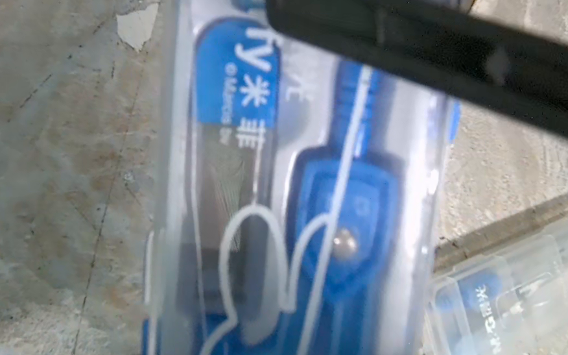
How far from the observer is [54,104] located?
0.161 metres

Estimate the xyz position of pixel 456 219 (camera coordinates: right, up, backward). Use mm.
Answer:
(86, -18, -225)

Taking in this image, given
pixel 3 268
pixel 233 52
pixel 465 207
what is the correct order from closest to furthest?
pixel 233 52 < pixel 3 268 < pixel 465 207

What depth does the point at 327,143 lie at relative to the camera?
75 mm

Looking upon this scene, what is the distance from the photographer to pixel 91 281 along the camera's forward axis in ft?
0.535

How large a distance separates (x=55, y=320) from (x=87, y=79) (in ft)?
0.272

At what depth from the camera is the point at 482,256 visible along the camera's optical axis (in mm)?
217

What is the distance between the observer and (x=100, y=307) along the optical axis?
0.164 meters

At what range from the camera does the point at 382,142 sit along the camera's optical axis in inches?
2.92

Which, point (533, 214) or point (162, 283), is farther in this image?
point (533, 214)

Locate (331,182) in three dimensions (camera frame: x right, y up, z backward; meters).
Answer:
(0.008, -0.001, -0.076)

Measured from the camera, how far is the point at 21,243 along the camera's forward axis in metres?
0.155

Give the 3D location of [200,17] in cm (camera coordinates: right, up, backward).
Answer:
(-1.5, 2.6, -7.3)

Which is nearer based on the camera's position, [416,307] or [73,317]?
[416,307]

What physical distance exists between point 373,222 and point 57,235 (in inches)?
5.07

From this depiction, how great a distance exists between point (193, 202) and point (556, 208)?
240mm

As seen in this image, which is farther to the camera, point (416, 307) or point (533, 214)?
point (533, 214)

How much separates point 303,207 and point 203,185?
0.018 metres

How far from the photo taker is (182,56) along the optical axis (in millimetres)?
74

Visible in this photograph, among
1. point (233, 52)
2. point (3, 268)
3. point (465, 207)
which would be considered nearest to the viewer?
point (233, 52)

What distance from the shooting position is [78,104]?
16.4 centimetres

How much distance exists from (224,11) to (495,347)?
0.641 ft

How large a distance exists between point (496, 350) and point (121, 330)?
0.161 meters
